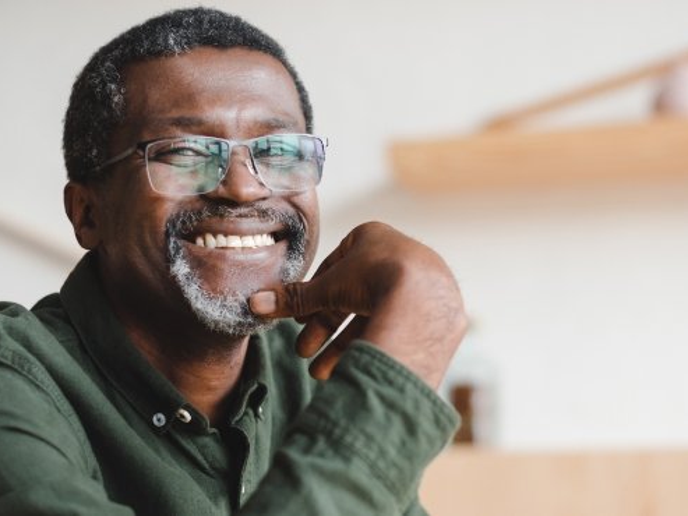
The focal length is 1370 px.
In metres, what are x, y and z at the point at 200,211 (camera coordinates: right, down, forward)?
(-0.12, -0.04, 1.18)

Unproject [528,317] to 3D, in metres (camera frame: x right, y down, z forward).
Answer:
(0.34, 0.11, 2.49)

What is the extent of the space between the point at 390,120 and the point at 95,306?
4.59 ft

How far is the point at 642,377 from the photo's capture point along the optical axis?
8.06ft

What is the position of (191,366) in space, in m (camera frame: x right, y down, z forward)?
(-0.14, 0.10, 1.24)

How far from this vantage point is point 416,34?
8.37 feet

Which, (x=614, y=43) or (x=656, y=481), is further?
(x=614, y=43)

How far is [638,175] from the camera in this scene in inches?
93.8

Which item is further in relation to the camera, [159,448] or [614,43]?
[614,43]

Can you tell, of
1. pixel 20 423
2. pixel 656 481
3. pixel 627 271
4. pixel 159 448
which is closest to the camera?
pixel 20 423

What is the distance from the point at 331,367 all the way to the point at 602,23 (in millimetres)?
1537

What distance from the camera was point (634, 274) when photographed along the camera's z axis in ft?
8.05

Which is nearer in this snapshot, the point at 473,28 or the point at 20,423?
the point at 20,423

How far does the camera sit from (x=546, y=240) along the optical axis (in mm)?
2486

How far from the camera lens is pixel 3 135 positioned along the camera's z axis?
2.64 m

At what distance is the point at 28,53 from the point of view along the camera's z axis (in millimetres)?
2652

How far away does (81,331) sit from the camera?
121 centimetres

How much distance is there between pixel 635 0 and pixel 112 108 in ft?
4.88

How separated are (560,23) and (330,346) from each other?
153 cm

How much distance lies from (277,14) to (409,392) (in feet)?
5.85

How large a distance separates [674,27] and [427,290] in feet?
5.34

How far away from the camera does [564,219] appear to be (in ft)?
8.14

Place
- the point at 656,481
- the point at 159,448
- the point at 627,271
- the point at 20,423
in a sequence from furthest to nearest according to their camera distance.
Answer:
1. the point at 627,271
2. the point at 656,481
3. the point at 159,448
4. the point at 20,423
